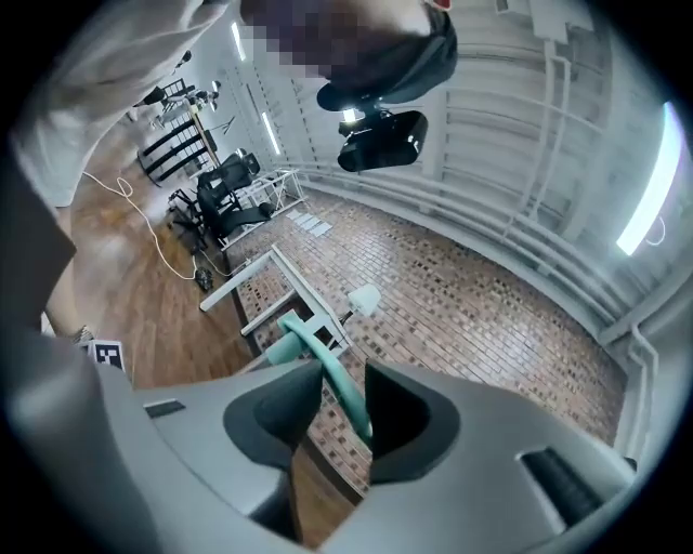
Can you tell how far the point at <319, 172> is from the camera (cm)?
310.5
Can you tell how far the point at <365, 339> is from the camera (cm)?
118.6
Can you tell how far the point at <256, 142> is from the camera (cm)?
451.4
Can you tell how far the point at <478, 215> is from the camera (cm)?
134.7
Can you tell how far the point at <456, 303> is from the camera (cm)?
120.7
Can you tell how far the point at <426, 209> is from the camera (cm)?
194.6
